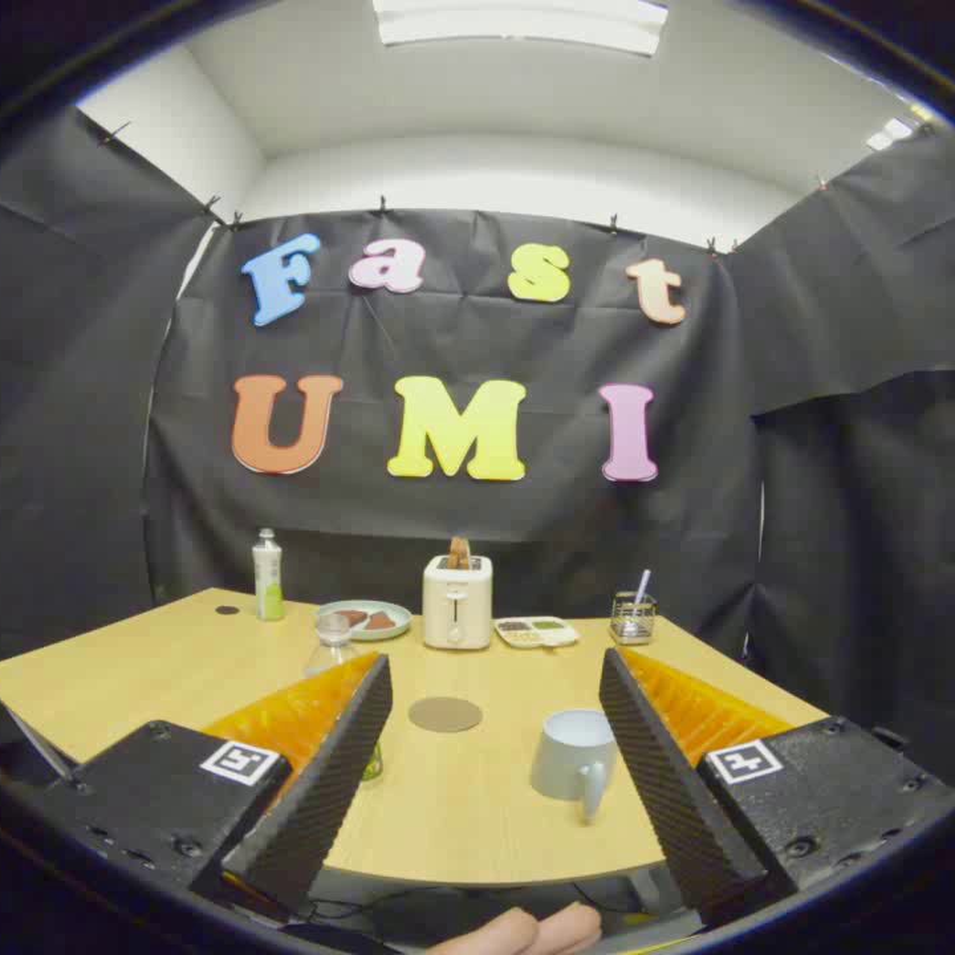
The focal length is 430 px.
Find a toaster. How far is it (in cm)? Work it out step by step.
Pixel: (458, 602)
Opposite edges: (423, 602), (490, 602)
Span in pixels = 490 − 423 = 67 px
Physical span ≈ 12.2 cm
Depth = focal length × physical span ÷ span in pixels = 430 × 12.2 ÷ 67 = 78.3 cm
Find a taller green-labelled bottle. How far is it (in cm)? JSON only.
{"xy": [268, 574], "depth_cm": 78.2}
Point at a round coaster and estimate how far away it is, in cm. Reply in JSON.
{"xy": [446, 714], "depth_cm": 48.0}
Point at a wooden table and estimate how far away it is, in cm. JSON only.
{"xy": [171, 663], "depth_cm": 45.3}
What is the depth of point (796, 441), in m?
0.981
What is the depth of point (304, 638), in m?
0.708
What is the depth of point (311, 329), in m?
1.063
